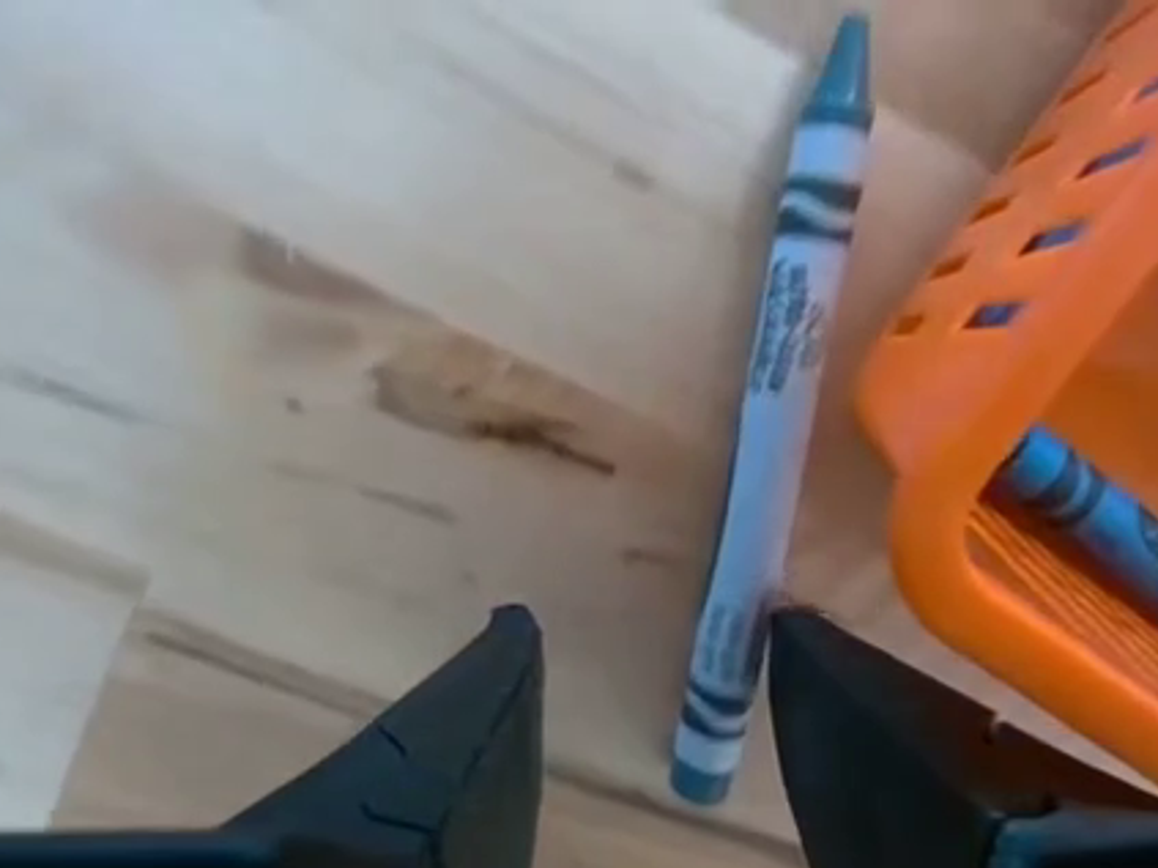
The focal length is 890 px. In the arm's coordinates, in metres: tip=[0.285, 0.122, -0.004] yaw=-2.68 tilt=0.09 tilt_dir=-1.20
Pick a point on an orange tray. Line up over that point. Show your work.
Orange tray: pixel (1118, 384)
Spot straight below the gripper: (668, 622)
Error right in the image: about 0.055 m
Error up in the image: about 0.032 m
Image right, in the arm's axes = (cos(yaw), sin(yaw)) = (cos(-2.68), sin(-2.68)) = (-0.895, -0.445)
Image up, in the arm's axes = (-sin(yaw), cos(yaw)) = (0.445, -0.895)
Move = error right * image right + error up * image up = 0.055 * (-0.895, -0.445) + 0.032 * (0.445, -0.895) = (-0.035, -0.053) m
Goal = tip + move = (0.285, 0.122) + (-0.035, -0.053) = (0.250, 0.069) m
Length of the move = sqrt((-0.035)^2 + (-0.053)^2) = 0.064 m
Lined up before the move (within 0.02 m)? 0.064 >= 0.02, so no
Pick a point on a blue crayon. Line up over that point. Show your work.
Blue crayon: pixel (770, 436)
Spot straight below the gripper: (668, 622)
Error right in the image: about 0.011 m
Error up in the image: about 0.026 m
Image right, in the arm's axes = (cos(yaw), sin(yaw)) = (cos(-2.68), sin(-2.68)) = (-0.895, -0.445)
Image up, in the arm's axes = (-sin(yaw), cos(yaw)) = (0.445, -0.895)
Move = error right * image right + error up * image up = 0.011 * (-0.895, -0.445) + 0.026 * (0.445, -0.895) = (0.002, -0.028) m
Goal = tip + move = (0.285, 0.122) + (0.002, -0.028) = (0.287, 0.094) m
Length of the move = sqrt(0.002^2 + (-0.028)^2) = 0.028 m
Lined up before the move (within 0.02 m)? 0.028 >= 0.02, so no
